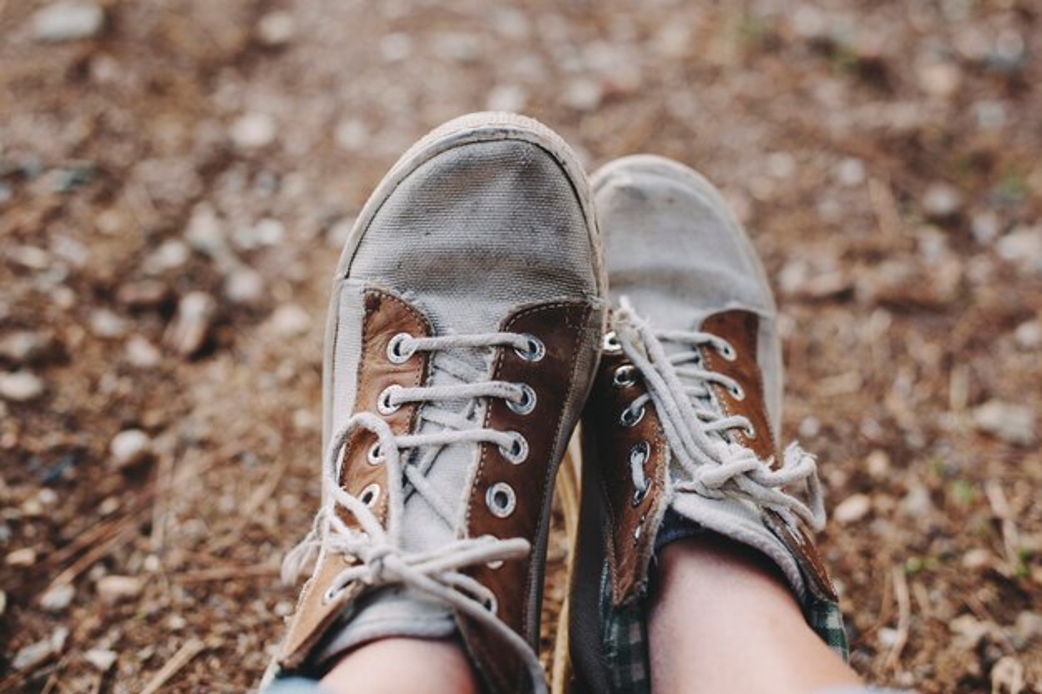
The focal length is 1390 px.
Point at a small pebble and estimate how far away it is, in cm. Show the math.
Location: (190, 323)
Opposite edges: (177, 353), (205, 293)
Apparent size = √((205 - 177)² + (353 - 293)²) = 66 px
True size ≈ 3.1 cm
Depth = focal length × true size / apparent size = 1390 × 3.1 / 66 = 65.3 cm
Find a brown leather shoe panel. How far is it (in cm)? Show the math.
Location: (355, 460)
Opposite edges: (298, 666), (401, 300)
Apparent size = √((401 - 298)² + (666 - 300)²) = 380 px
True size ≈ 14.8 cm
Depth = focal length × true size / apparent size = 1390 × 14.8 / 380 = 54.1 cm
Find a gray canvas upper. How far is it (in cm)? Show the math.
Location: (458, 285)
Opposite edges: (378, 634), (498, 140)
Apparent size = √((498 - 378)² + (634 - 140)²) = 508 px
True size ≈ 20.2 cm
Depth = focal length × true size / apparent size = 1390 × 20.2 / 508 = 55.3 cm
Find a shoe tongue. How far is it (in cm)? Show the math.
Location: (443, 458)
Opposite edges: (423, 548), (466, 350)
Apparent size = √((466 - 423)² + (548 - 350)²) = 203 px
True size ≈ 7.4 cm
Depth = focal length × true size / apparent size = 1390 × 7.4 / 203 = 50.7 cm
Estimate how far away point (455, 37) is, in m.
0.778
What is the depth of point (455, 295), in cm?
55.6
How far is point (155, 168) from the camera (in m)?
0.709
